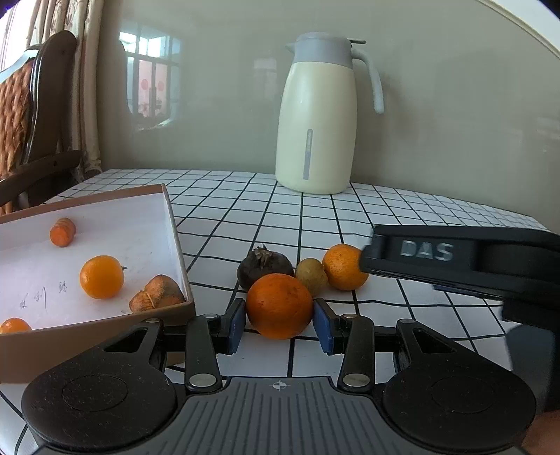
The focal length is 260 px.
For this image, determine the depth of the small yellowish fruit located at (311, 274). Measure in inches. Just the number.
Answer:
7.6
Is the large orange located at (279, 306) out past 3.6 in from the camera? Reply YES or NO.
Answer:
YES.
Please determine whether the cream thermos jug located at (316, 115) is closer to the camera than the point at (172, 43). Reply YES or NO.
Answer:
YES.
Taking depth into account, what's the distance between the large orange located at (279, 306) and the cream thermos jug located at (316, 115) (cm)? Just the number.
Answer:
32.6
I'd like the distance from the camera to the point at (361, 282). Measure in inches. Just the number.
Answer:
7.8
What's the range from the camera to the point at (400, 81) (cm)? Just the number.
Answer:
42.2
